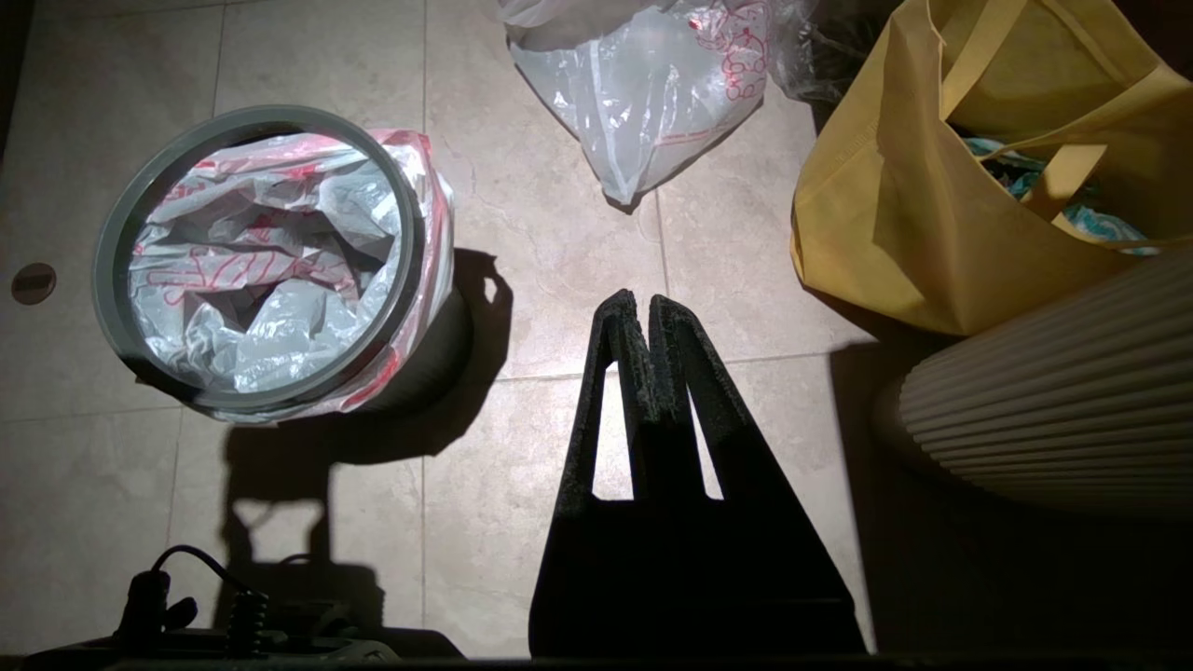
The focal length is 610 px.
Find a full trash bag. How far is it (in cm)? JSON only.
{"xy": [643, 85], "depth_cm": 68.0}
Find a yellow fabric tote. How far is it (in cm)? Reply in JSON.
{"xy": [895, 205], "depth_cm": 55.6}
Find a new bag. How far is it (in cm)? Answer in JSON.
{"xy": [271, 271], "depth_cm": 51.8}
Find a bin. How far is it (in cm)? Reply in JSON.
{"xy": [126, 199], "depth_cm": 49.0}
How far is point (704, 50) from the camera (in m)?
0.677
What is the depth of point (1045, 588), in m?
0.607
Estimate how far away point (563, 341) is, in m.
0.711
